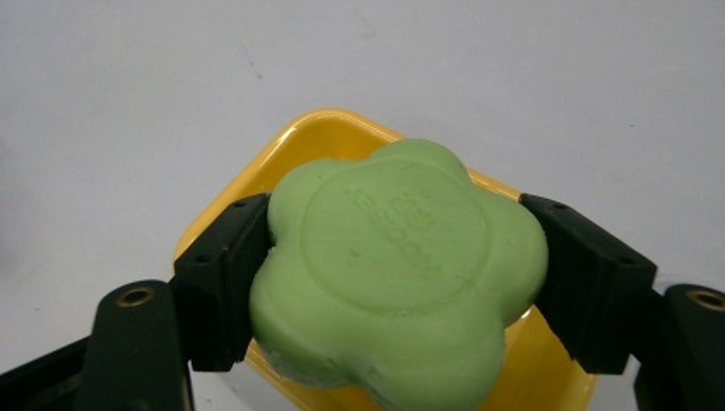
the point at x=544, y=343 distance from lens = 118 mm.
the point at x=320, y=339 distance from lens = 64 mm.
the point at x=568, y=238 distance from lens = 77 mm.
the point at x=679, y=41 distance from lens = 204 mm.
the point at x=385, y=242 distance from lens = 70 mm.
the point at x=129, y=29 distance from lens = 253 mm.
